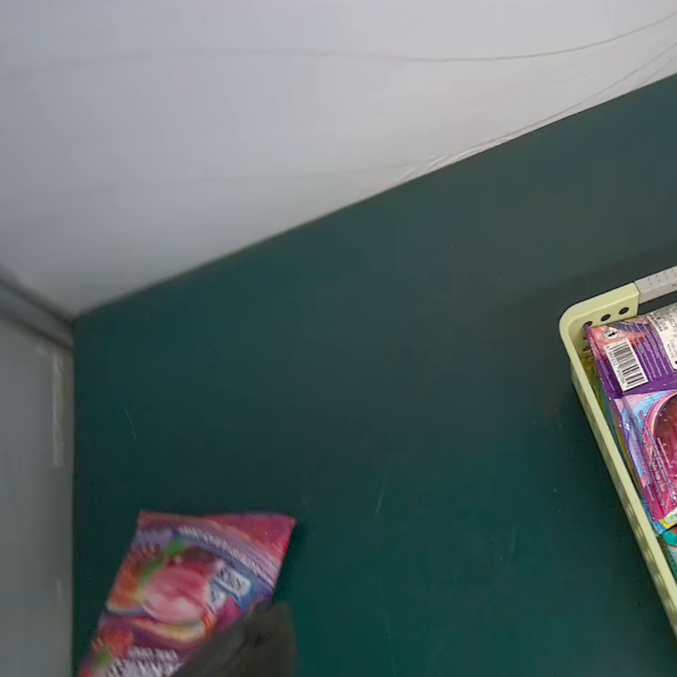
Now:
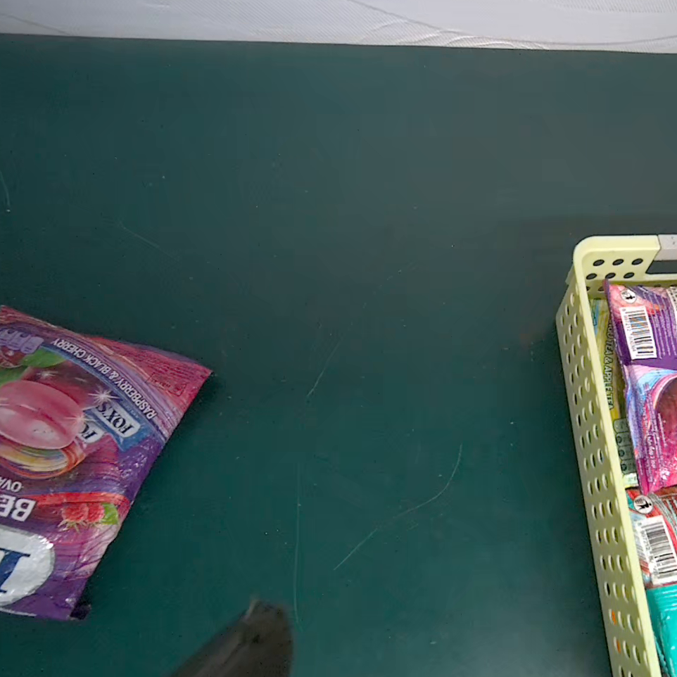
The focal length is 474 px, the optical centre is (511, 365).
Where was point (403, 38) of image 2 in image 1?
[389, 182]
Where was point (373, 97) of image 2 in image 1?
[375, 241]
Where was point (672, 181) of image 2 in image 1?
[654, 212]
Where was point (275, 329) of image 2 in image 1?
[338, 466]
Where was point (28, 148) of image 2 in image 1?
[139, 380]
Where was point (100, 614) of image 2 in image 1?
out of view
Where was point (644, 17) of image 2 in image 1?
[587, 78]
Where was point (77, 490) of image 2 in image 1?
hidden
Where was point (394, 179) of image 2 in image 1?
[406, 305]
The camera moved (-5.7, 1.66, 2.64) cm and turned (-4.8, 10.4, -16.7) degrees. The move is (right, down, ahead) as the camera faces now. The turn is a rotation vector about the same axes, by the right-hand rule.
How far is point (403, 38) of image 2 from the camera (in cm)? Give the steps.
Match in image 1: (389, 182)
Lens distortion: small, but non-square pixels can throw off triangulation
Depth by eye ~ 45.5 cm
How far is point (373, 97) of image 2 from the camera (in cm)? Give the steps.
Match in image 1: (375, 241)
Lens distortion: small, but non-square pixels can throw off triangulation
Depth by eye ~ 42.7 cm
